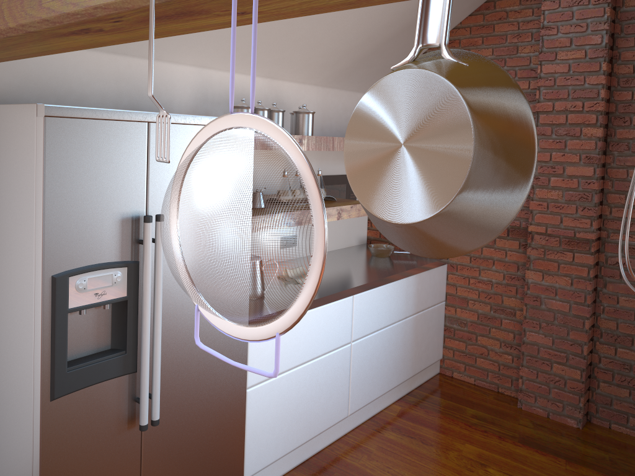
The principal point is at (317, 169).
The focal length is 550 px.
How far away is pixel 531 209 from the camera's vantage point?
3482mm

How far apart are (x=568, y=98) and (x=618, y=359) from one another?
5.28 ft

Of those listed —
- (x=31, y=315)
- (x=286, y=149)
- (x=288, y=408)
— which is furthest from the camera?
(x=288, y=408)

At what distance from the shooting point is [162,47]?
9.04 feet

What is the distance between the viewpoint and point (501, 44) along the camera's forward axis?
3.72 m

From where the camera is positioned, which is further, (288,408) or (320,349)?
(320,349)

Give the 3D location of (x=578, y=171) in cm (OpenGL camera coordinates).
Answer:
(157, -2, -329)

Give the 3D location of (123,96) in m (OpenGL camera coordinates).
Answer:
(-0.96, 0.36, -2.70)

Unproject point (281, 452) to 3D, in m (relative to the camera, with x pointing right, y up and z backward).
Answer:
(-0.18, -1.40, -2.70)

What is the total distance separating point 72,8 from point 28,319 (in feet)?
4.18

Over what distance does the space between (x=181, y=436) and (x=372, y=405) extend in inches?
59.1

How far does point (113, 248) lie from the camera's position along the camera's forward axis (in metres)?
1.92

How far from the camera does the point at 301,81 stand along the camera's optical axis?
368cm

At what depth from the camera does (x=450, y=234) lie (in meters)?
0.45

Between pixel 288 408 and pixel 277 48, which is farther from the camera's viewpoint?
pixel 277 48

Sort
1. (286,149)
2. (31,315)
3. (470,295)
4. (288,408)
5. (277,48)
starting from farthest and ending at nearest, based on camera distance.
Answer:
(470,295)
(277,48)
(288,408)
(31,315)
(286,149)

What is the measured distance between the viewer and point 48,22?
100 cm

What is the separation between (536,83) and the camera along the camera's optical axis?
3567 millimetres

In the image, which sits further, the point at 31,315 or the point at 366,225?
the point at 366,225

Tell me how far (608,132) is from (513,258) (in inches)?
39.6

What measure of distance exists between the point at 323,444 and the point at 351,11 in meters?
2.44

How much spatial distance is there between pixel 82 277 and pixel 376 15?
2298 mm

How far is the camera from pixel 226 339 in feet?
7.71
